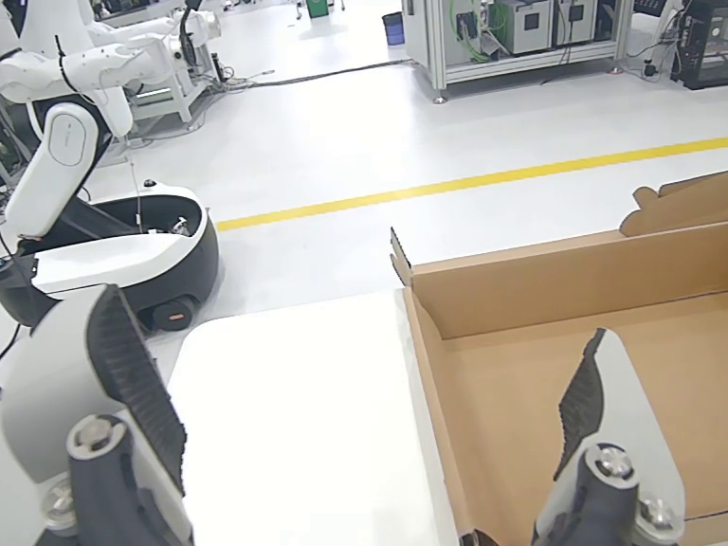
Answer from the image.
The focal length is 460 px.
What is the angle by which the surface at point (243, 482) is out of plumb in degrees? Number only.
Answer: 90
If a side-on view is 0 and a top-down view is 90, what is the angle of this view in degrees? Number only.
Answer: 37
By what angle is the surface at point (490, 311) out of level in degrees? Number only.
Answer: 67
